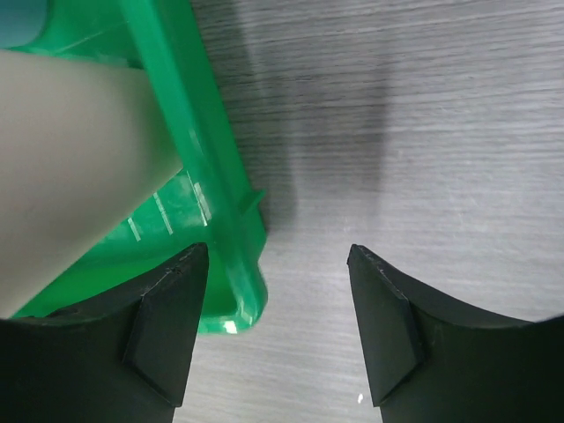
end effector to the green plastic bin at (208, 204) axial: 0.6 centimeters
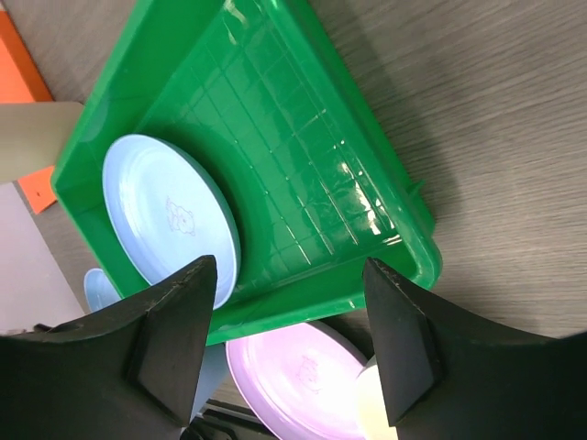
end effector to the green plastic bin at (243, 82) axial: 18.3 centimeters
